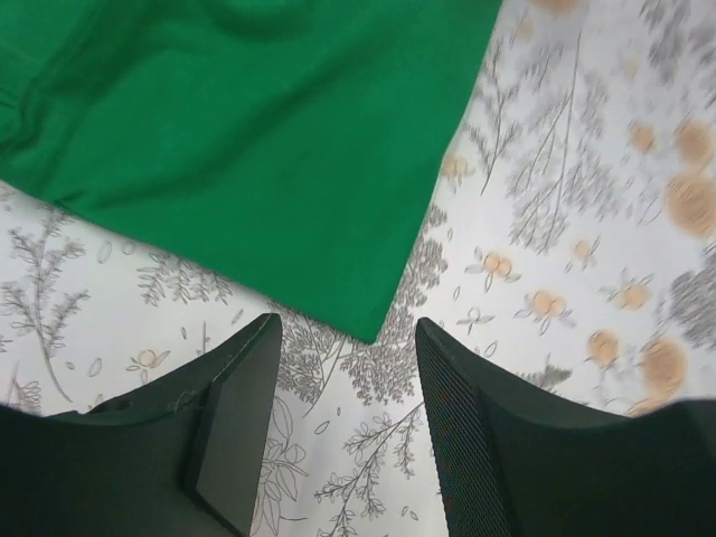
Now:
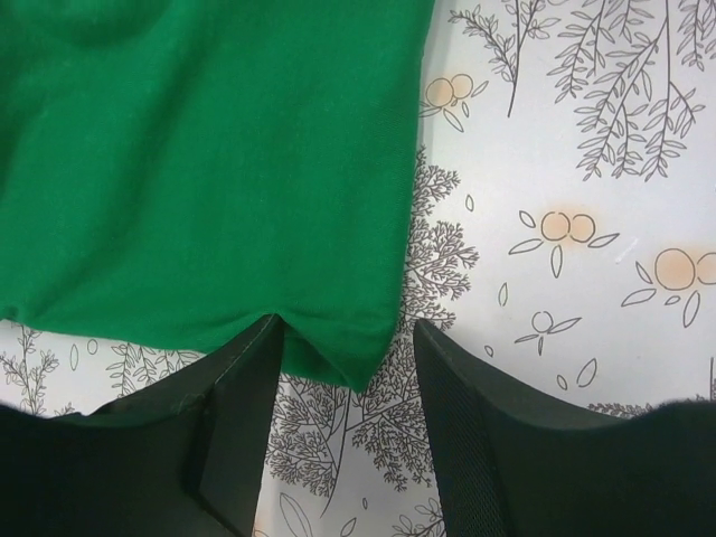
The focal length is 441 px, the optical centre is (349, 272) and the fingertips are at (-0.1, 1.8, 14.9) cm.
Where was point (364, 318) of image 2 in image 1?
[375, 293]
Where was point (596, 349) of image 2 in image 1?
[498, 336]
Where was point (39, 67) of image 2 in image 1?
[178, 21]
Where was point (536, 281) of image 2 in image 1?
[475, 290]
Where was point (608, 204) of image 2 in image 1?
[519, 259]
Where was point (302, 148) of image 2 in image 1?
[369, 169]
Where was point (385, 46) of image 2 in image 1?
[433, 130]
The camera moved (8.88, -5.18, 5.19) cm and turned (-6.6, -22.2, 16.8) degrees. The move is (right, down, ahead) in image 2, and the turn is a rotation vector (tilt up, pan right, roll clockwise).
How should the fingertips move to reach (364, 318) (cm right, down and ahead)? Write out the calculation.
Match in image 1: (375, 293)
Lens distortion: small
Without the rotation = (375, 293) rotated by (6.6, 22.2, -16.8) degrees = (556, 205)
Shift in x = 556 − 364 = 192 px
Pixels from centre = 556 − 349 = 207 px
Depth = (focal length × move right − pixels from centre × move ahead) / shift = (441 × 8.88 − 207 × 5.19) / 192 = (3916.08 − 1074.33) / 192 = 2841.75 / 192 = 14.8 cm
Right of the camera = (x − centre x) × depth / focal length = (364 − 349) × 14.8 / 441 = 0.5 cm
Down from the camera = (y − centre y) × depth / focal length = (318 − 272) × 14.8 / 441 = 1.5 cm
Offset = (right, down, depth) − fingertips = (0.5, 1.5, 14.8) − (-0.1, 1.8, 14.9) = (0.6, -0.3, -0.1) cm
Would the fingertips close on that exact spot? yes
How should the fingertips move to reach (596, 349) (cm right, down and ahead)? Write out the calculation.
Match in image 1: (498, 336)
Lens distortion: small
Without the rotation = (498, 336) rotated by (6.6, 22.2, -16.8) degrees = (735, 208)
Shift in y = 208 − 349 = -141 px
Pixels from centre = 208 − 272 = -64 px
Depth = (focal length × move down − pixels from centre × move ahead) / shift = (441 × (-5.18) − (-64) × 5.19) / (-141) = (-2284.38 − (-332.16)) / (-141) = -1952.22 / (-141) = 13.8 cm
Right of the camera ≈ 7.9 cm
Down from the camera ≈ 2.4 cm
Offset = (right, down, depth) − fingertips = (7.9, 2.4, 13.8) − (-0.1, 1.8, 14.9) = (8.0, 0.6, -1.1) cm
Would the fingertips close on that exact spot? no
